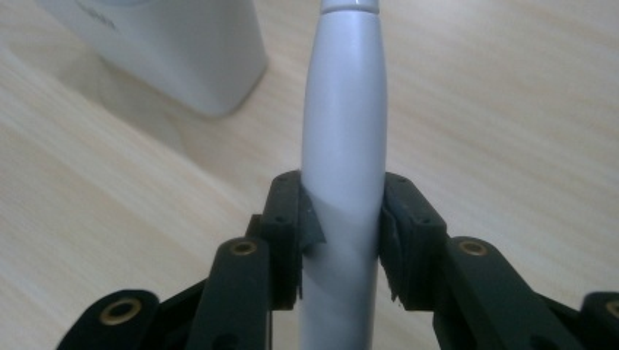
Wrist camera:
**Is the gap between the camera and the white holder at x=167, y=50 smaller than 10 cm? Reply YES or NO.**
NO

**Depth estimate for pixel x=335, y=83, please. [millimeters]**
roughly 85 mm

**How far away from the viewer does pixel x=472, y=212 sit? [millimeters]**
roughly 207 mm

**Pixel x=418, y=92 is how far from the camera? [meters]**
roughly 0.231 m

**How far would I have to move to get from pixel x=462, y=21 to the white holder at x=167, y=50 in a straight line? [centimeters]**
roughly 21.8 cm

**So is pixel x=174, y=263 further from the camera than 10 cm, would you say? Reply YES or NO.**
YES

